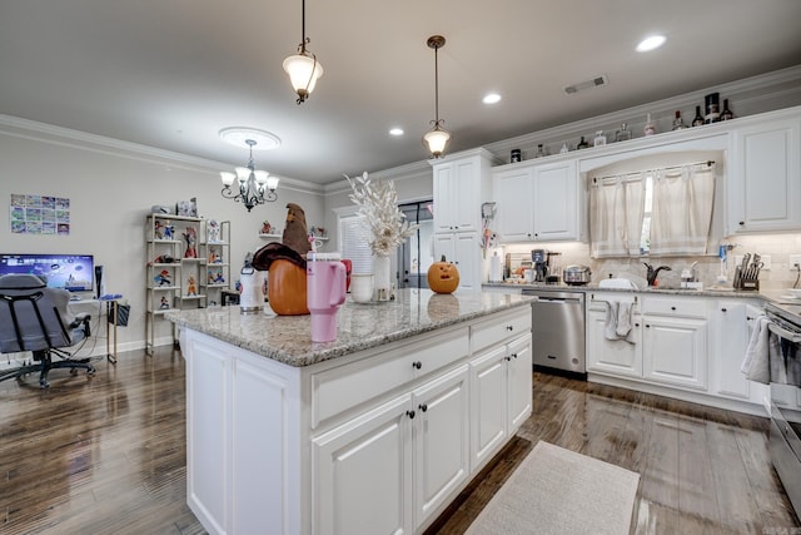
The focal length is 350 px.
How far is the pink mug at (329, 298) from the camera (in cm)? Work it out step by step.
Edge pixels: (326, 253), (326, 343)
Physical span ≈ 26.7 cm
Apparent span = 343 - 253 = 90 px
Distance from the camera = focal length * physical span / apparent span = 350 * 26.7 / 90 = 103.8 cm
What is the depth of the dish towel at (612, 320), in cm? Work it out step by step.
Edge pixels: (611, 301), (611, 340)
Physical span ≈ 36.7 cm
Apparent span = 340 - 301 = 39 px
Distance from the camera = focal length * physical span / apparent span = 350 * 36.7 / 39 = 329.4 cm
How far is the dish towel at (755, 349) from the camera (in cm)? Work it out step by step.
Edge pixels: (759, 315), (759, 383)
Physical span ≈ 38.2 cm
Apparent span = 383 - 315 = 68 px
Distance from the camera = focal length * physical span / apparent span = 350 * 38.2 / 68 = 196.6 cm
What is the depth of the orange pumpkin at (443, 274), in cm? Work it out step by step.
Edge pixels: (443, 254), (443, 294)
Physical span ≈ 29.0 cm
Apparent span = 294 - 254 = 40 px
Distance from the camera = focal length * physical span / apparent span = 350 * 29.0 / 40 = 253.8 cm
